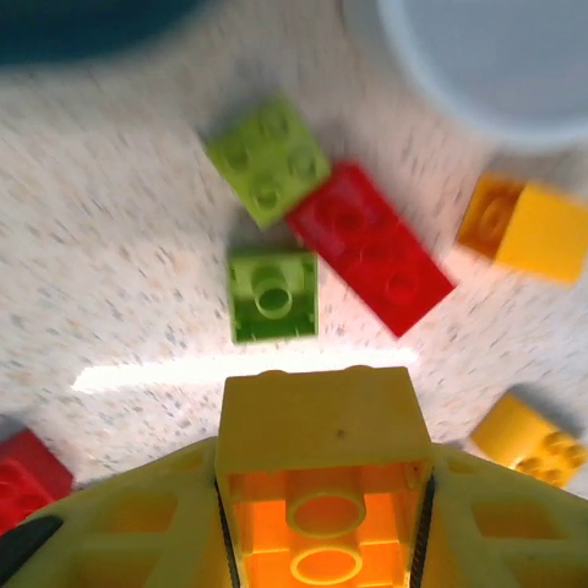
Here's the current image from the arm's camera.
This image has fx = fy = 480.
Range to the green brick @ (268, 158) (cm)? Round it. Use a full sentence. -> The camera is separated from the green brick @ (268, 158) by 16 cm.
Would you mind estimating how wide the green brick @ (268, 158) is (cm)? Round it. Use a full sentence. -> The width across the green brick @ (268, 158) works out to 3 cm.
